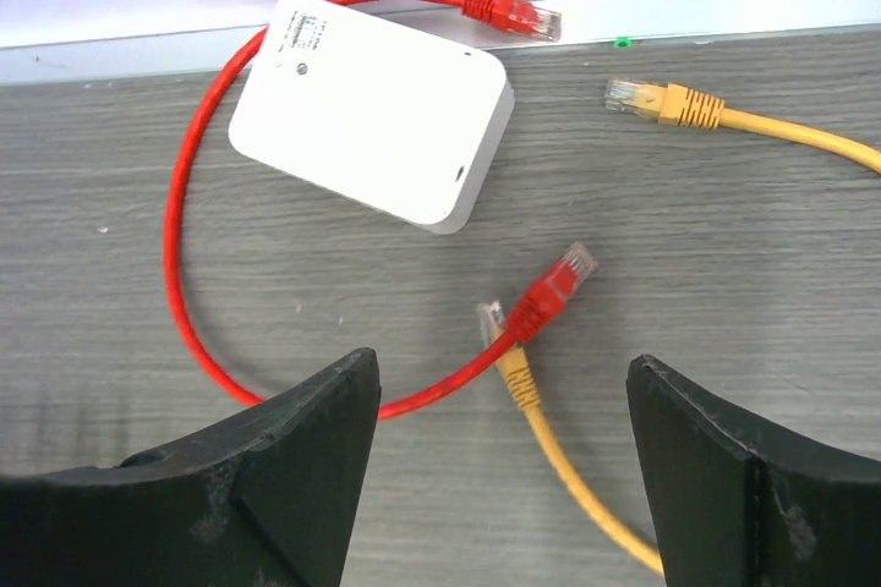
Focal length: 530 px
what's the forward distance to the red plug seen at (550,292) from the fingertips along the gripper's pointing direction
About 1.8 inches.
What's the left-right separation from the fingertips to the red plug seen at (550,292)?
Right 0.7 inches.
